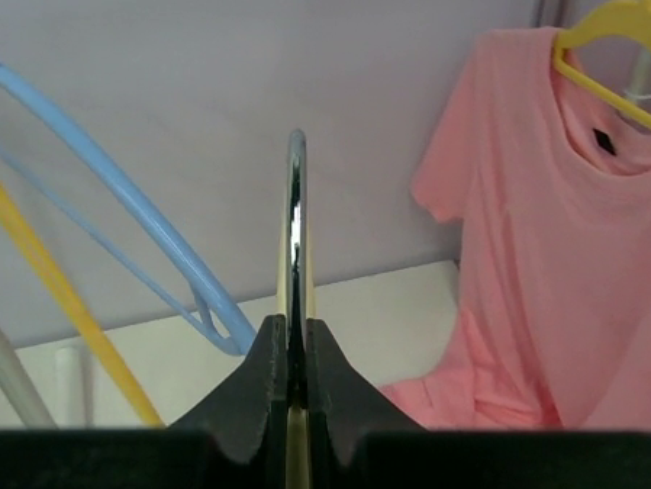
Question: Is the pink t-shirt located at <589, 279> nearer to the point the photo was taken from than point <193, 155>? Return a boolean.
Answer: true

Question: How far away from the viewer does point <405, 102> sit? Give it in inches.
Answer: The depth is 25.1 in.

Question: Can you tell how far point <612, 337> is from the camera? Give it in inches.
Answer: About 18.2 in.

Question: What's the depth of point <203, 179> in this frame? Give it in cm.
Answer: Roughly 64.3 cm.

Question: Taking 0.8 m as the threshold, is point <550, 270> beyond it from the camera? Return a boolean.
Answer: false

